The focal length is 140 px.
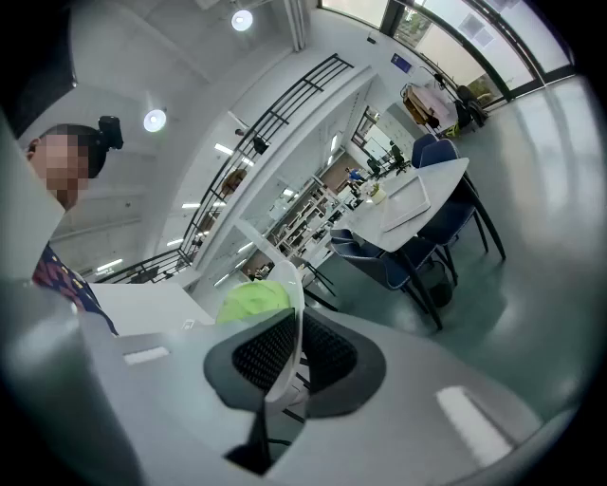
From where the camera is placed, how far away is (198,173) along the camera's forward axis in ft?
11.86

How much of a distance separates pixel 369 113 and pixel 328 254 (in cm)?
532.3

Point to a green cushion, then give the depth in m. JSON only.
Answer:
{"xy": [254, 299], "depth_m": 0.115}

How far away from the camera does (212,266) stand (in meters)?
4.56

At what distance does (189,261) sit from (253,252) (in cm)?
239.8

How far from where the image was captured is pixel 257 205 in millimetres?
4092

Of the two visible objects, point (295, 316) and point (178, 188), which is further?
point (178, 188)

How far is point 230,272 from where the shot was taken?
217.92 inches

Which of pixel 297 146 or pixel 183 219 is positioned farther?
pixel 183 219

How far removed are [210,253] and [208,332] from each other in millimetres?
4807

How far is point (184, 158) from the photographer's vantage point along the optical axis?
3003 mm

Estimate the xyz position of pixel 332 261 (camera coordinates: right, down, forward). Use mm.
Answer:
(786, 596, 3538)

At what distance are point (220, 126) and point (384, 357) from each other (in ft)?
17.29

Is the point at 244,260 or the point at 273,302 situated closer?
the point at 273,302

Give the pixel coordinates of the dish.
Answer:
[280,276]

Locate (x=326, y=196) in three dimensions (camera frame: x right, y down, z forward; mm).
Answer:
(649, -1066, 3543)

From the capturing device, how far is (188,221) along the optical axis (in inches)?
166.85

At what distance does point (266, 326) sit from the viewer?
7.6cm

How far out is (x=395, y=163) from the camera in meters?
4.53
